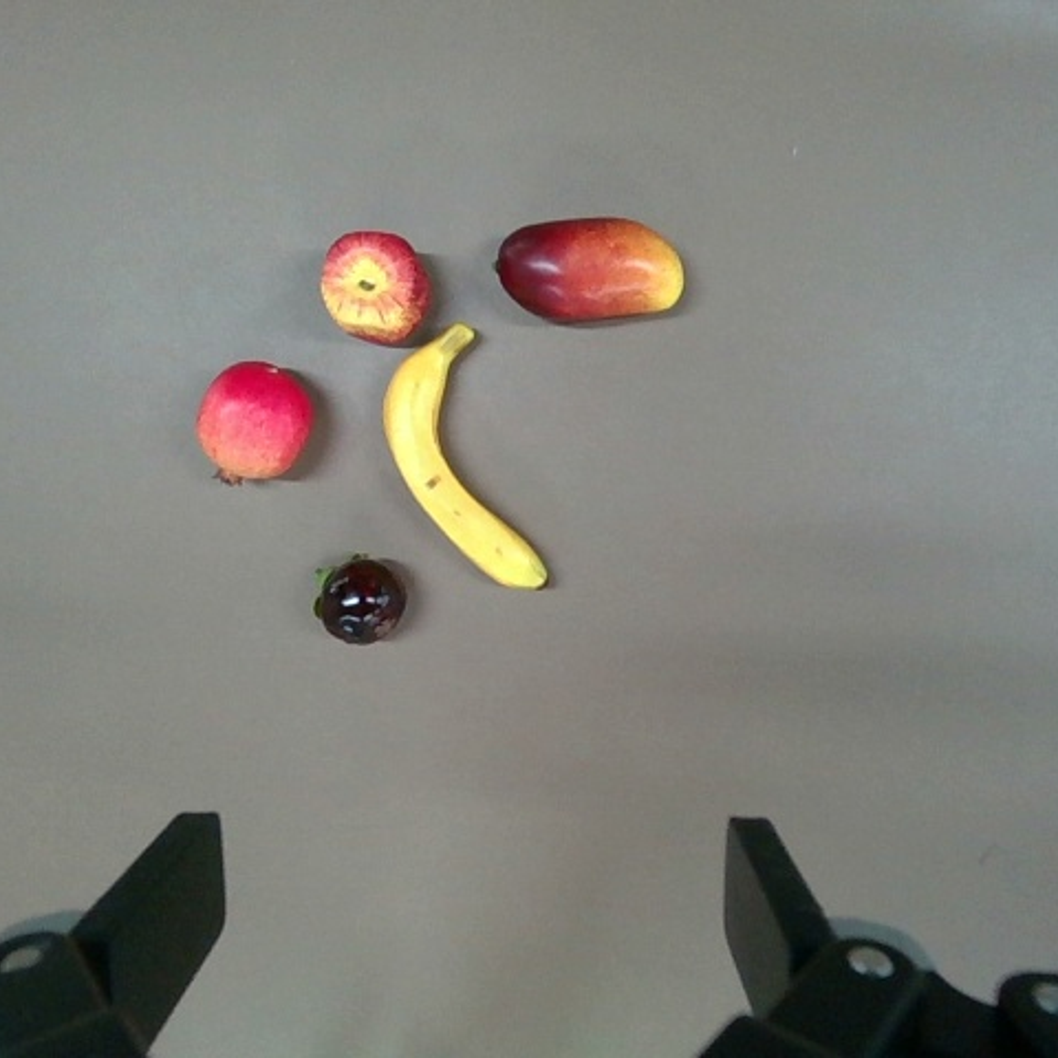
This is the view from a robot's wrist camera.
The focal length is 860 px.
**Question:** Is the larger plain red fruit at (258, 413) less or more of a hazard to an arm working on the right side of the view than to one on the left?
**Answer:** Less.

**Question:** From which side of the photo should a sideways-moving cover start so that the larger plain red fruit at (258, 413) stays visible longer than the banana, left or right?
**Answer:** Right.

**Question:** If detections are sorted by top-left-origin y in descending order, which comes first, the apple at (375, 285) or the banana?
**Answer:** The banana.

